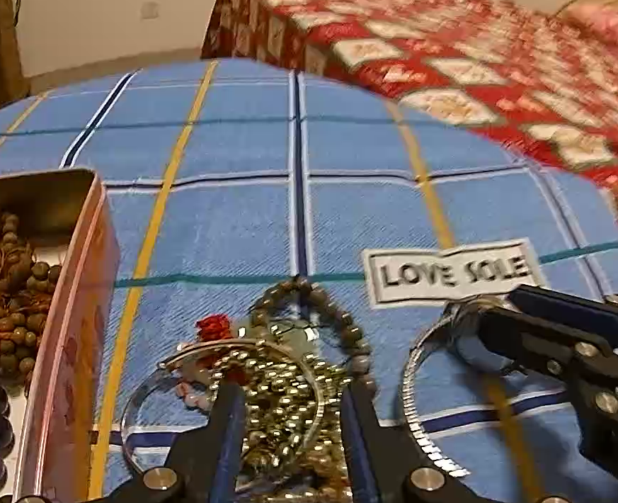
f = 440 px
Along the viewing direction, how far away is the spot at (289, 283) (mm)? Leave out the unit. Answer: 195
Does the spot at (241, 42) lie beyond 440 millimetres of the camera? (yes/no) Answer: yes
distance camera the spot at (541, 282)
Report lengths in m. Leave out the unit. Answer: 0.203
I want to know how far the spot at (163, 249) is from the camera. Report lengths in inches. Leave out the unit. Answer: 8.2
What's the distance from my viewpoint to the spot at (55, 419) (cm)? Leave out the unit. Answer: 10.5
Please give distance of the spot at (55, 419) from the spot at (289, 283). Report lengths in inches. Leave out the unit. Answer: 4.6
